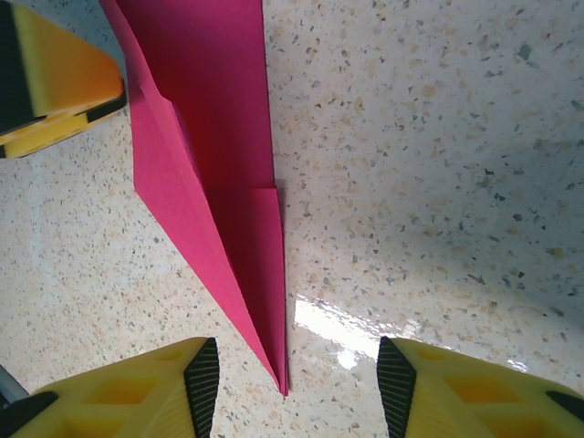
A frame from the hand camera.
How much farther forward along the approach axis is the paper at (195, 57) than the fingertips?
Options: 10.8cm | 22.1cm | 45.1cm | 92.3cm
10.8cm
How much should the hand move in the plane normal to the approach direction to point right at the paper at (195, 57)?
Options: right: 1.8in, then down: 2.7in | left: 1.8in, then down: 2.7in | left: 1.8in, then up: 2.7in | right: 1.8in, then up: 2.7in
left: 1.8in, then up: 2.7in
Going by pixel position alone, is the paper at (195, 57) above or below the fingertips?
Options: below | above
above
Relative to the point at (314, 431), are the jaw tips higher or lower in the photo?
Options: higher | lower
higher
